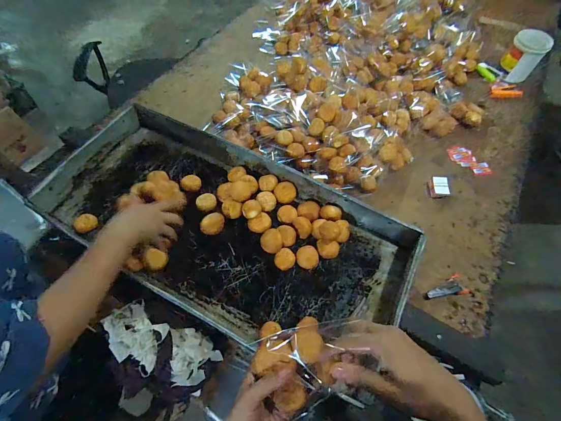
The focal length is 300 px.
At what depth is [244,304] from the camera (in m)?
0.626

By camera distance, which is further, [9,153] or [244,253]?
[9,153]

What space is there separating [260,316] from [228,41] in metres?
1.041

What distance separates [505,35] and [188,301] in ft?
4.884

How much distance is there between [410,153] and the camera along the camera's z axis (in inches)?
34.36

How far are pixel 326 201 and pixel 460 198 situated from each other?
1.291ft

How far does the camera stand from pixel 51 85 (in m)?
1.940

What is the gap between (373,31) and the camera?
101.6 centimetres

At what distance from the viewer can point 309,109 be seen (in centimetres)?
86.4

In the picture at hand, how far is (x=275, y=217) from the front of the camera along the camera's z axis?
708 millimetres

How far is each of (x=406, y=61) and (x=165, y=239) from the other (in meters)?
0.993

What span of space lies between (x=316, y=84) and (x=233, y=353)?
0.790 meters

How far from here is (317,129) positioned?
0.837m

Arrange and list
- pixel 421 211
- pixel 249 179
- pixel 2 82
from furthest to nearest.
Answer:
pixel 2 82 > pixel 421 211 > pixel 249 179

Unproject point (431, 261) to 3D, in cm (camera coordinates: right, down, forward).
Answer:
(37.1, 12.5, 73.2)

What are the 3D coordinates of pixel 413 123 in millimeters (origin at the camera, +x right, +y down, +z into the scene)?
(421, -275, 941)

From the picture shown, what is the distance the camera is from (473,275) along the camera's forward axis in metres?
0.708

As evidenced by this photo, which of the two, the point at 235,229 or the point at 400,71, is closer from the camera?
the point at 235,229

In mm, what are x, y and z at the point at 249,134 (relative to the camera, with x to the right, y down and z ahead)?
(-90, -222, 876)

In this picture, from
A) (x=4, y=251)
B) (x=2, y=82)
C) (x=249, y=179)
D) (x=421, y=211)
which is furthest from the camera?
(x=2, y=82)

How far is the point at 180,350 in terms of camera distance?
0.551 meters

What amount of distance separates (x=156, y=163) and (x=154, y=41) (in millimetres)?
1763

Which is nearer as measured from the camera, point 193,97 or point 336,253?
point 336,253
